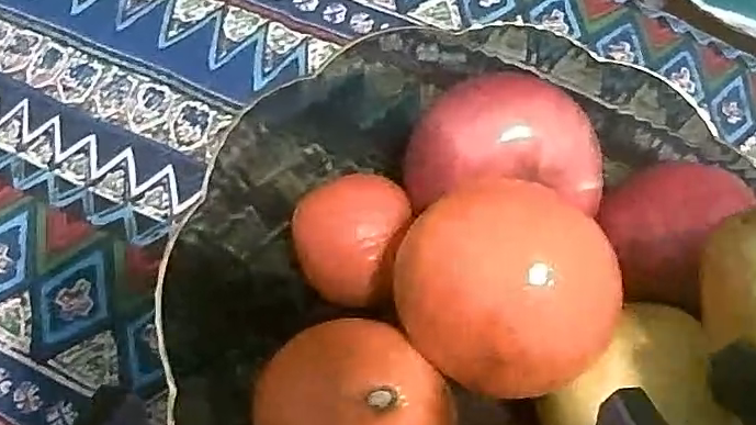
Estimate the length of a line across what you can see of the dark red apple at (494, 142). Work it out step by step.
True size ≈ 6.6 cm
Edges: (409, 142), (597, 143)
Size in the image = sqrt((597 - 409)^2 + (143 - 142)^2) = 188 px
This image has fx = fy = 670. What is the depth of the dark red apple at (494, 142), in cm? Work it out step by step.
Depth = focal length * true size / size in the image = 670 * 6.6 / 188 = 23.5 cm
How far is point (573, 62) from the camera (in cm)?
27.9
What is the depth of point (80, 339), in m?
0.224
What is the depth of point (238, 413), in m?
0.194
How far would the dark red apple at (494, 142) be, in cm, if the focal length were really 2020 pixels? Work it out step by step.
Depth = focal length * true size / size in the image = 2020 * 6.6 / 188 = 70.9 cm
